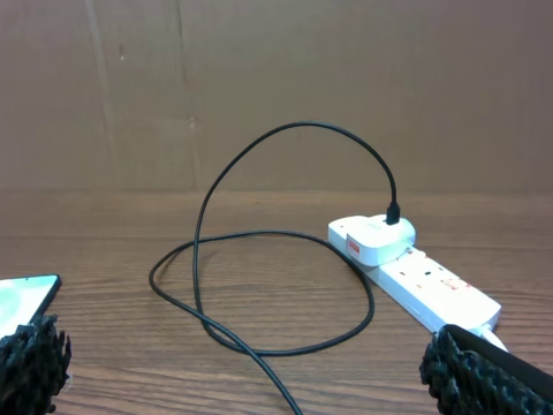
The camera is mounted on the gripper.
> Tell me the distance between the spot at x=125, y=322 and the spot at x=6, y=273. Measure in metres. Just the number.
0.196
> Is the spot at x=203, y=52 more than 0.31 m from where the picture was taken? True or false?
True
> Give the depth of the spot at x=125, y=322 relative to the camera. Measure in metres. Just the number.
0.356
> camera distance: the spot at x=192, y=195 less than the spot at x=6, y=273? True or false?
False
